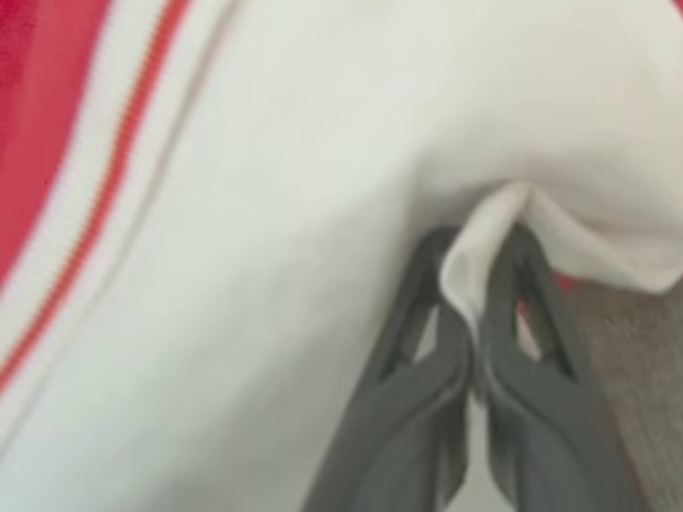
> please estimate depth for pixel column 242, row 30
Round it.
4 inches
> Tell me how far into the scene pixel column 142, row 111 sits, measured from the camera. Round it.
4 inches
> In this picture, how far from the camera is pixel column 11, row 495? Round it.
4 inches
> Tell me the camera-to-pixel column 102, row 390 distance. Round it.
4 inches
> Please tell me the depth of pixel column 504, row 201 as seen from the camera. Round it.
4 inches
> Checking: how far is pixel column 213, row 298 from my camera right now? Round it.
4 inches
